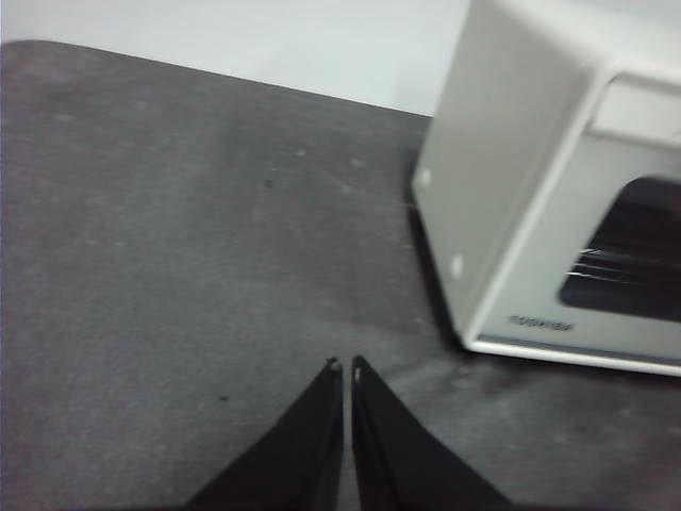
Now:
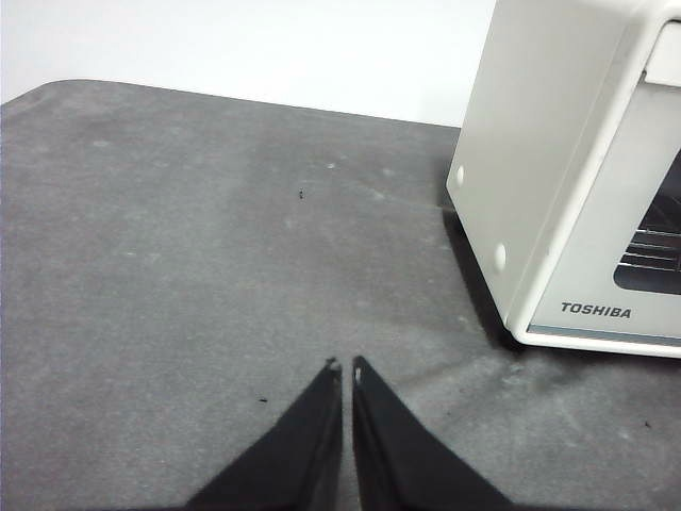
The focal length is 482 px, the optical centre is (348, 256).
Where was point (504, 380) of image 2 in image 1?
[454, 383]
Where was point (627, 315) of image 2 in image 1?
[568, 329]
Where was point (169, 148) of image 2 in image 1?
[136, 126]
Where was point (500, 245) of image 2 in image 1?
[456, 257]
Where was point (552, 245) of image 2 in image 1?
[504, 265]
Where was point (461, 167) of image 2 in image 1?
[427, 170]
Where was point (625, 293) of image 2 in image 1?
[567, 310]
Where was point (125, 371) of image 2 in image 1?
[87, 366]
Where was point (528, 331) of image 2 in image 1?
[478, 340]
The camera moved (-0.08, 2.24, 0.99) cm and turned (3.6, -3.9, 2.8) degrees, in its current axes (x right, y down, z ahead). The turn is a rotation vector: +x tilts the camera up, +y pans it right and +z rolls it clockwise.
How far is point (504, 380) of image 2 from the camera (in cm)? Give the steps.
In image 1: (454, 383)
Lens distortion: small
Without the rotation = (454, 383) rotated by (-3.6, 3.9, -2.8) degrees = (498, 412)
Disparity in y = 412 - 380 = 32 px
Pixels from centre = 412 - 256 = 156 px
Depth = (focal length · move down - pixels from centre · move ahead) / disparity = (482 · 2.24 - 156 · 0.99) / 32 = (1079.68 - 154.44) / 32 = 925.24 / 32 = 28.9 cm
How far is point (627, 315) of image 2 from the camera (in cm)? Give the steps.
In image 1: (568, 329)
Lens distortion: small
Without the rotation = (568, 329) rotated by (-3.6, 3.9, -2.8) degrees = (616, 351)
Disparity in y = 351 - 315 = 36 px
Pixels from centre = 351 - 256 = 95 px
Depth = (focal length · move down - pixels from centre · move ahead) / disparity = (482 · 2.24 - 95 · 0.99) / 36 = (1079.68 - 94.05) / 36 = 985.63 / 36 = 27.4 cm
